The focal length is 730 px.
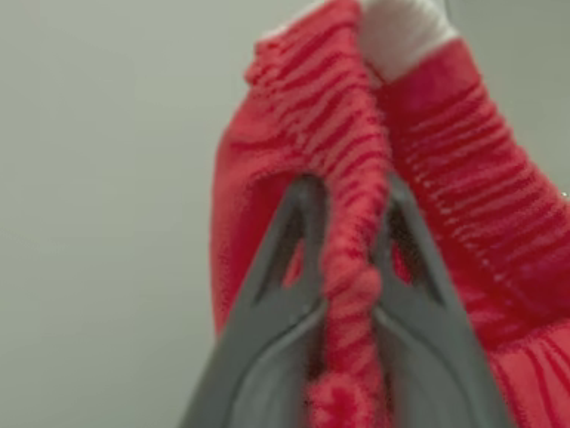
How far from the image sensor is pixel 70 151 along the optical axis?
2.101 ft

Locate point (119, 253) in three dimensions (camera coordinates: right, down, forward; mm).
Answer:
(-156, 36, 700)

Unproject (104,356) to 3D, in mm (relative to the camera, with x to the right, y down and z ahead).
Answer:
(-170, 133, 706)

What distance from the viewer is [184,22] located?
710mm

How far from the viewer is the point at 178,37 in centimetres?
70.8

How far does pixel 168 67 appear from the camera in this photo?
0.705 meters

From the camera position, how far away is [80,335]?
0.683 meters

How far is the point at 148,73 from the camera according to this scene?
687 mm

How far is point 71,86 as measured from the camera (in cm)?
62.8

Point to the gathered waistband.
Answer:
(347,135)

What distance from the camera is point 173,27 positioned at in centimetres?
70.3
